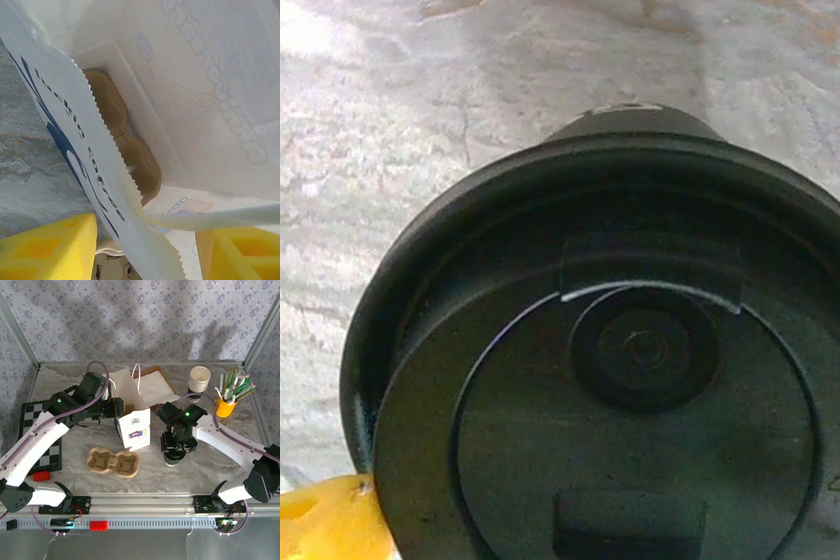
The alignment correction needed for the takeout coffee near (633,355) in the tool frame is 0.0 in left and 1.0 in up.
The camera sees the takeout coffee near (633,355) at a depth of 3.2 in.
